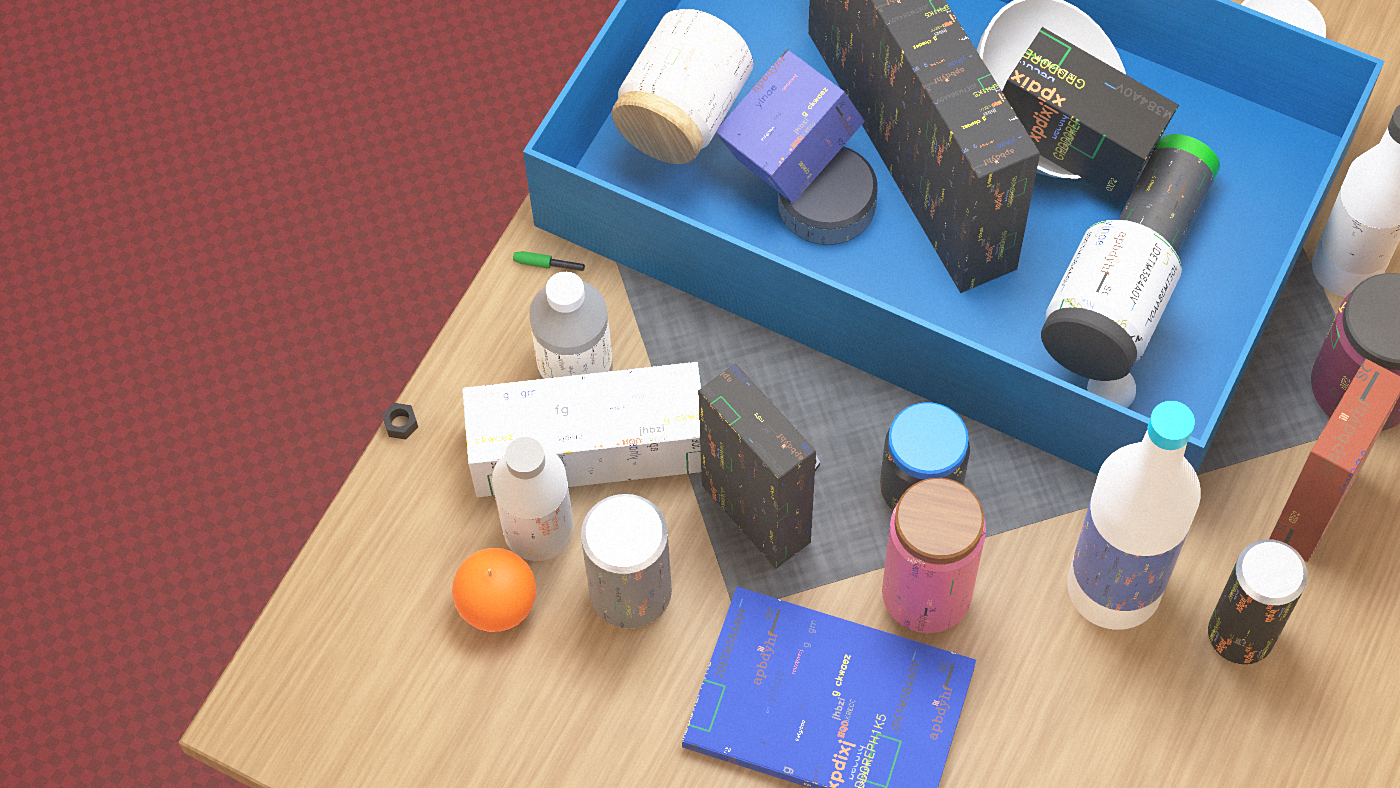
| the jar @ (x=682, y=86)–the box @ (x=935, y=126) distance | 21 centimeters. |
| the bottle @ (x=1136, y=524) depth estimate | 178 centimeters. |
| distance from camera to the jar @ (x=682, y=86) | 201 centimeters. |
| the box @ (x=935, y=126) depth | 197 centimeters. |
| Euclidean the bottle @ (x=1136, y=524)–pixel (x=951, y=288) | 37 centimeters. |
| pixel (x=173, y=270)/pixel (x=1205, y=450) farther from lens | Pixel (x=173, y=270). |
